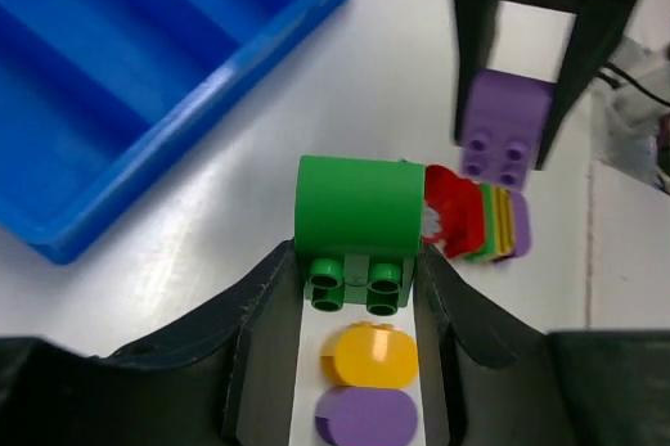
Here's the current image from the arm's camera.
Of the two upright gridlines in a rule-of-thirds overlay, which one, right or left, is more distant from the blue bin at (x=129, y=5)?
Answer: right
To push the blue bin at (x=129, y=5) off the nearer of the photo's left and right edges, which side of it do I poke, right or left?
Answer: right
